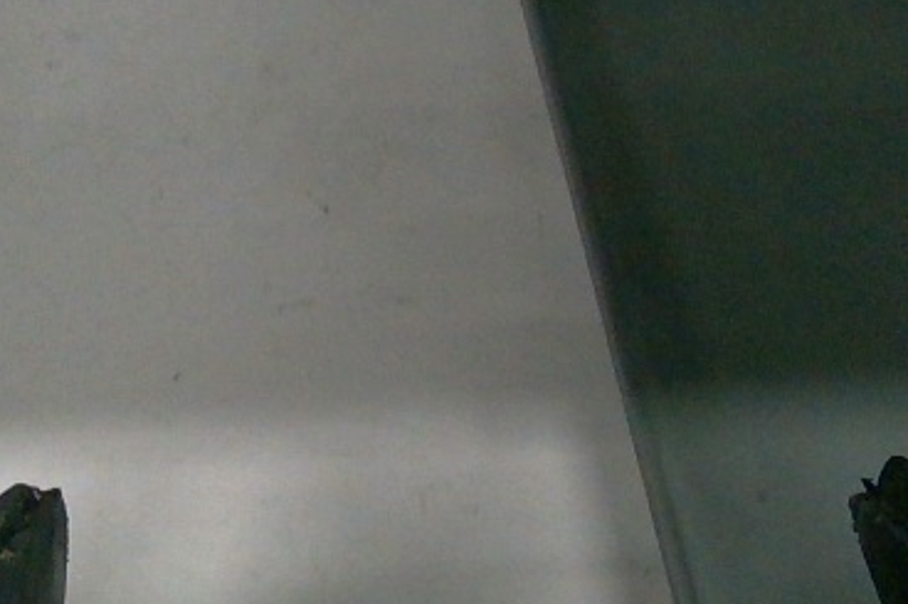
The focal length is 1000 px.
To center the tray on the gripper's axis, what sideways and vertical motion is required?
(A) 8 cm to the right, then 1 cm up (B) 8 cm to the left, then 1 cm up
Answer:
(A) 8 cm to the right, then 1 cm up
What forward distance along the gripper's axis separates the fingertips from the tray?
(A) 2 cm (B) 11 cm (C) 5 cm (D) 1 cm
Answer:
(B) 11 cm
